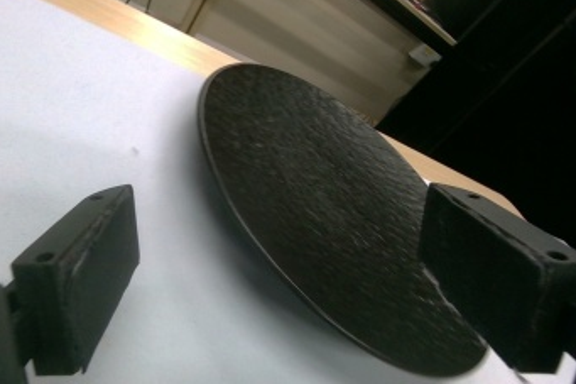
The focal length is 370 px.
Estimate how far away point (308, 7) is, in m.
1.373
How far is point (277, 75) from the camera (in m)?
0.261
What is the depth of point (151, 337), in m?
0.119
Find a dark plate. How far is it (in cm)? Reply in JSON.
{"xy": [323, 190], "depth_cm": 22.5}
